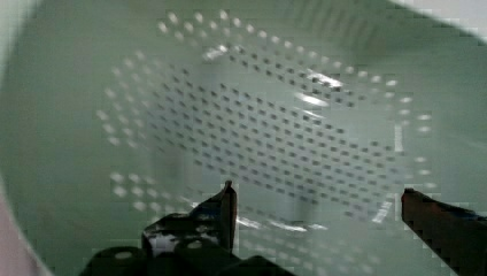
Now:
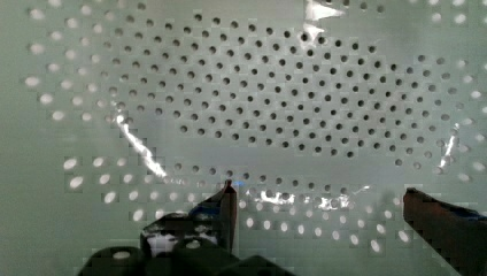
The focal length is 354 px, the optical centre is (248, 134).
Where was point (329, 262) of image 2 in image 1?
out of view
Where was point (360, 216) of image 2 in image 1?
out of view
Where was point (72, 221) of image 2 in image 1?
out of view
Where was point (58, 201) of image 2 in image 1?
out of view
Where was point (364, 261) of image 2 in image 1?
out of view
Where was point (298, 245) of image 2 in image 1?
out of view
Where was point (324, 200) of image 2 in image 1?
out of view
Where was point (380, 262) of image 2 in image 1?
out of view
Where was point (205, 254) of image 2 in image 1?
on the gripper
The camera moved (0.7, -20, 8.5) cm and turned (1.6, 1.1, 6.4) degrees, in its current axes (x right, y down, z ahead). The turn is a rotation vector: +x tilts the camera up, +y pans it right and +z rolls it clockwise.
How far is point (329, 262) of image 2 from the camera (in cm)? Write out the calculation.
Match in image 1: out of view, so can't triangulate
Depth by eye ≈ 18.7 cm
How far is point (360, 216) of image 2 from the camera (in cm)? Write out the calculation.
Match in image 1: out of view, so can't triangulate
Depth by eye ≈ 18.6 cm
